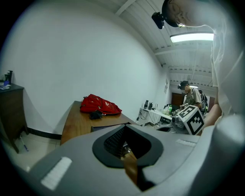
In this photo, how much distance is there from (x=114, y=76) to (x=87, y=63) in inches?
17.91

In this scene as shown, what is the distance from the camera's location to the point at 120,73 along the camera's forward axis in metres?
1.011

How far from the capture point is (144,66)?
4.508 feet

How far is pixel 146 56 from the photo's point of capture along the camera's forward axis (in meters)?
1.377

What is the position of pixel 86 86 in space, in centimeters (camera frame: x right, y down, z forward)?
(-51.8, -15.5, 72.4)

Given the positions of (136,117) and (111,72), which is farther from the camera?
(136,117)

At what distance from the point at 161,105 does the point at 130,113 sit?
1701 millimetres

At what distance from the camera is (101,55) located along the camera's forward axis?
0.745 meters

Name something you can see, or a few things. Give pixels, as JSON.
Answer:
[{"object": "box", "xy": [99, 128]}]

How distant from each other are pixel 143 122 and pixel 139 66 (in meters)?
1.638

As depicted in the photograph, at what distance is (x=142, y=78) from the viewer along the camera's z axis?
1420 millimetres

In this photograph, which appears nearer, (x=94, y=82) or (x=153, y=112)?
(x=94, y=82)

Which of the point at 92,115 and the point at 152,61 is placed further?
the point at 152,61

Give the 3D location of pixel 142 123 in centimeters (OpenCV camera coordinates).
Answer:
(60.3, 80.9, 170.8)

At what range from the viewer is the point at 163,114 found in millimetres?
1291

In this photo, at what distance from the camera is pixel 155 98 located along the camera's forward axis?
2.151 m

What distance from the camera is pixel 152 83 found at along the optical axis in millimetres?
1798

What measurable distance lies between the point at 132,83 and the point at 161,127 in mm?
1140
